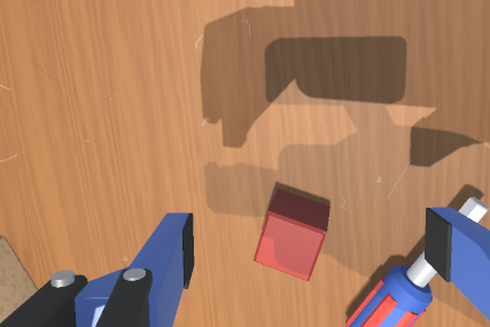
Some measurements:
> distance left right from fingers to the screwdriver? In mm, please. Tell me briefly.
Approximately 48 mm to the right.
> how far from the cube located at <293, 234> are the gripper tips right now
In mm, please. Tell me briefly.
I estimate 54 mm.
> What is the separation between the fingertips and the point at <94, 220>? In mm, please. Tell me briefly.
Around 160 mm, I'd say.
